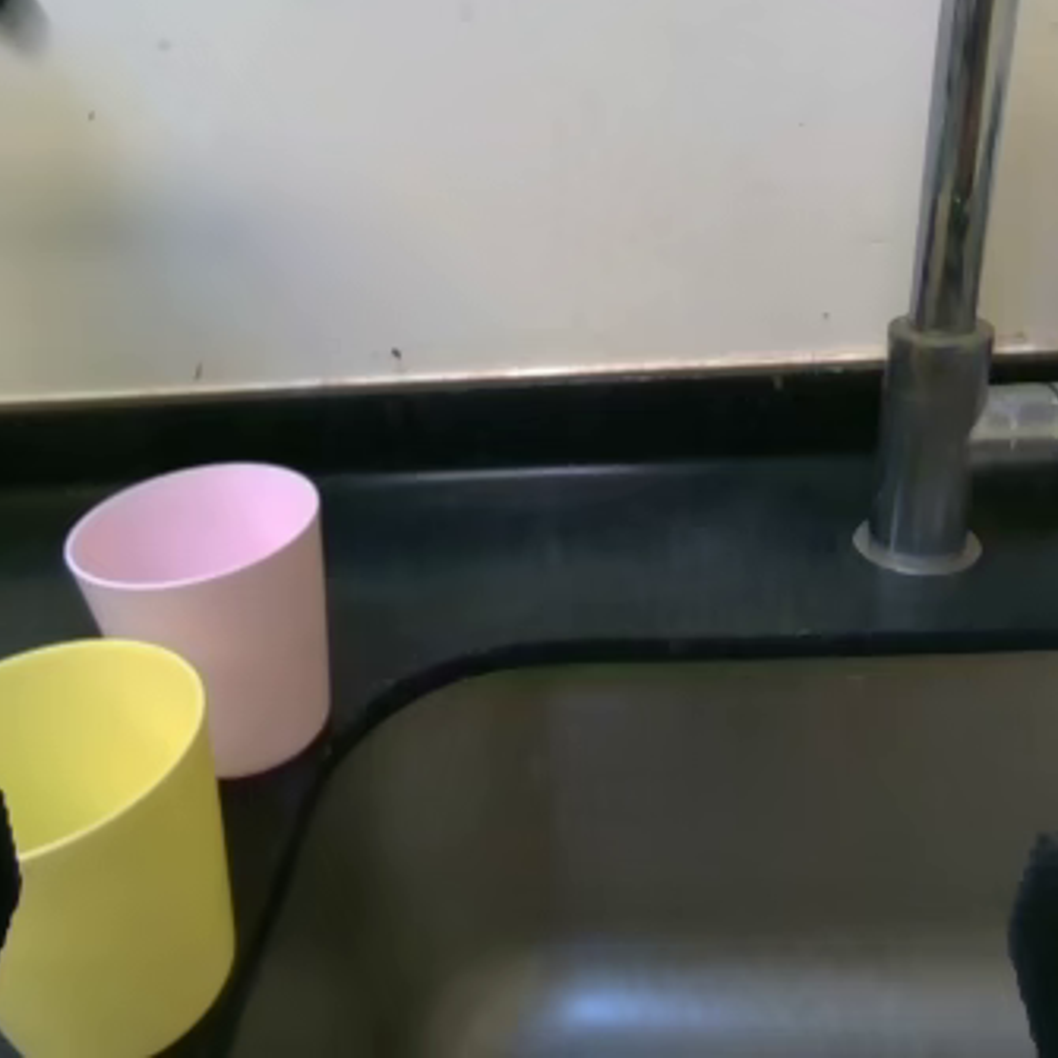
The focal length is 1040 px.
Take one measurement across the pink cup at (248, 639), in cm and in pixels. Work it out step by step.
Real span ≈ 10.1 cm
Edge pixels: (166, 475), (303, 749)
Span in the image = √((303 − 166)² + (749 − 475)²) = 306 px
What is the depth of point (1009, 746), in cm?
38.7
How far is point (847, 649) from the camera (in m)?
0.379
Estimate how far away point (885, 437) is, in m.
0.397
